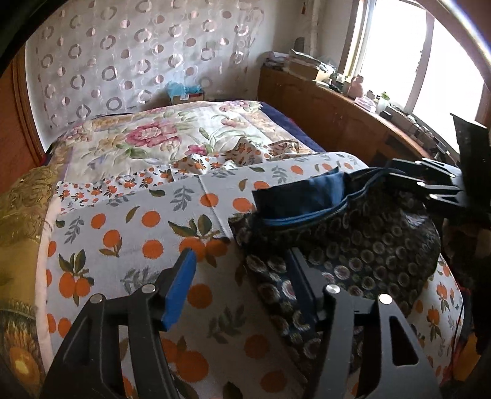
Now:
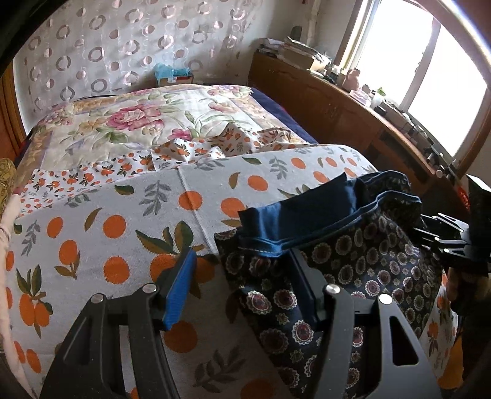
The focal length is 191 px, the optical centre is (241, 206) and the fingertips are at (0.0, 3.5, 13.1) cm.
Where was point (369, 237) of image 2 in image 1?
[354, 220]
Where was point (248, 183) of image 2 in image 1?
[254, 186]
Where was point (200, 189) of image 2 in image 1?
[217, 191]
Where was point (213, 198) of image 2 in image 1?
[226, 198]
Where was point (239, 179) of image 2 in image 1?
[246, 184]
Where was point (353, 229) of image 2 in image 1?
[342, 213]
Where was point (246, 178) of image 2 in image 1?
[253, 183]
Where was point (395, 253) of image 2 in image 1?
[380, 235]
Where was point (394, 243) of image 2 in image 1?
[379, 226]
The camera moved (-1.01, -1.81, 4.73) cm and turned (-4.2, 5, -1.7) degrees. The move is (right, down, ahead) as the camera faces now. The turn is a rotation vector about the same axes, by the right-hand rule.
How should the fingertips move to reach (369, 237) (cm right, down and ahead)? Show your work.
Same point in image 1: (354, 220)
Lens distortion: too large to triangulate
Depth: about 14.2 cm
Right of the camera: about 11.7 cm
Down from the camera: about 2.7 cm
From the fingertips = (right, down, depth) - fingertips = (11.7, 2.7, 14.2) - (0.0, 3.5, 13.1) = (11.7, -0.8, 1.1) cm
Between the fingers? no
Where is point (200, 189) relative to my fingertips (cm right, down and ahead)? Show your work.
Same point in image 1: (217, 191)
Lens distortion: too large to triangulate
Depth: about 16.2 cm
Right of the camera = (x - centre x) * depth / focal length = (200 - 241) * 16.2 / 191 = -3.5 cm
Down from the camera = (y - centre y) * depth / focal length = (189 - 206) * 16.2 / 191 = -1.4 cm
From the fingertips = (right, down, depth) - fingertips = (-3.5, -1.4, 16.2) - (0.0, 3.5, 13.1) = (-3.5, -4.9, 3.1) cm
Between the fingers? no
